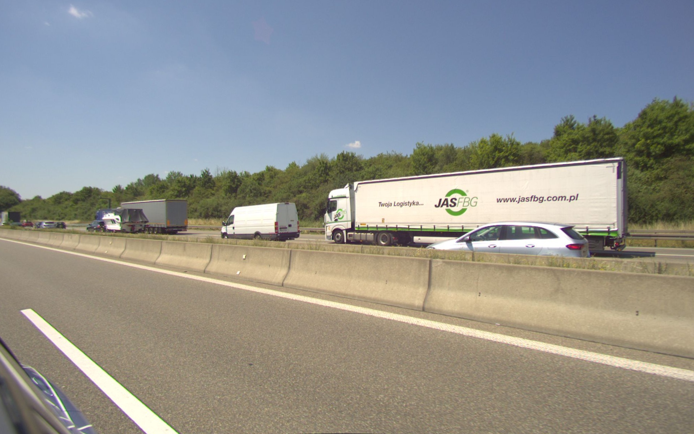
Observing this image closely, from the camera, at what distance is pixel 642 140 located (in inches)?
1186

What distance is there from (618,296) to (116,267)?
13.3 meters

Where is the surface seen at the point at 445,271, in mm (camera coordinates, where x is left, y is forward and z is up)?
(-1648, 5698, -847)

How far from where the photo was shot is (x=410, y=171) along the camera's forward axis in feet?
154

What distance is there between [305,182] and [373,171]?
42.7ft

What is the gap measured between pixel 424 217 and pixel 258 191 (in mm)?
48332

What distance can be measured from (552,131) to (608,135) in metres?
5.42

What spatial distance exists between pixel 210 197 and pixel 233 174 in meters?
9.10

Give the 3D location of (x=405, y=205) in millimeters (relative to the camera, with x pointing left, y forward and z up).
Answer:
(-3611, 20382, 570)

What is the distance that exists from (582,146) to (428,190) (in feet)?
82.4

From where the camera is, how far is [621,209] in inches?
551

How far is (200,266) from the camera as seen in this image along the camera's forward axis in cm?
1051

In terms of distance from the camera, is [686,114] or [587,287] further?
[686,114]

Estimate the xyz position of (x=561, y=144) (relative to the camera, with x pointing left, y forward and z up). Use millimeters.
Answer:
(-22192, 36454, 6950)

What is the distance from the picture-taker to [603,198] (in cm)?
1437

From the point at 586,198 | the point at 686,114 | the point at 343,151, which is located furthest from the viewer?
the point at 343,151

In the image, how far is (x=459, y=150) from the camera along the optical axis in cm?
5076

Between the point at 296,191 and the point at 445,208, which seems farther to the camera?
the point at 296,191

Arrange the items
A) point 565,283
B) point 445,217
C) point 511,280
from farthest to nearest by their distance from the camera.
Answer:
point 445,217, point 511,280, point 565,283

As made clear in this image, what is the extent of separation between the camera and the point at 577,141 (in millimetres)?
36544

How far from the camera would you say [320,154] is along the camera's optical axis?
68.4 m

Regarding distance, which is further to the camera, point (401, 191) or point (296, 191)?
point (296, 191)

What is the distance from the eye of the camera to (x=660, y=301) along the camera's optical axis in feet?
13.1
